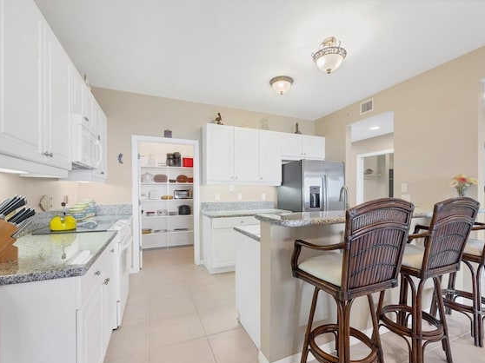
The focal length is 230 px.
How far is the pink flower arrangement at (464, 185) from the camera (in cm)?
246.2
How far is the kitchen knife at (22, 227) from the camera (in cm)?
126.6
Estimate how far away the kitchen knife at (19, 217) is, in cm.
127.1
